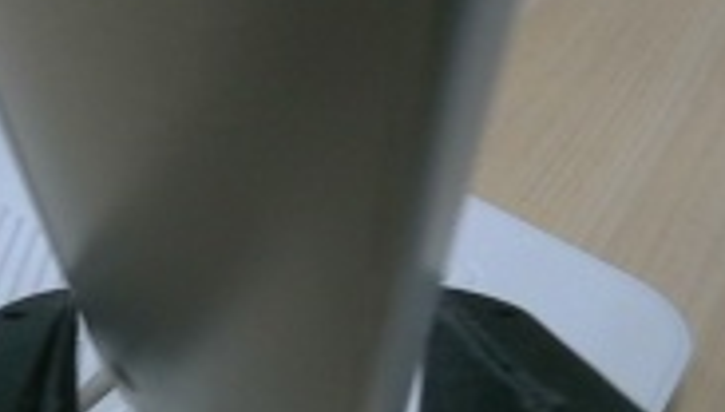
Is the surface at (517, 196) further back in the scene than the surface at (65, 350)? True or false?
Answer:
True.
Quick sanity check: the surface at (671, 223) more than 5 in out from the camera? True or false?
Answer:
True.
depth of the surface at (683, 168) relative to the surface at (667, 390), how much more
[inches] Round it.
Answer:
Around 3 in.
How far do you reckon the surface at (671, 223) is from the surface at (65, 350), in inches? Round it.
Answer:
Around 7 in.
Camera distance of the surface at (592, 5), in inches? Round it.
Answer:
Around 12 in.
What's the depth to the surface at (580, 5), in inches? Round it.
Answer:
Around 12 in.
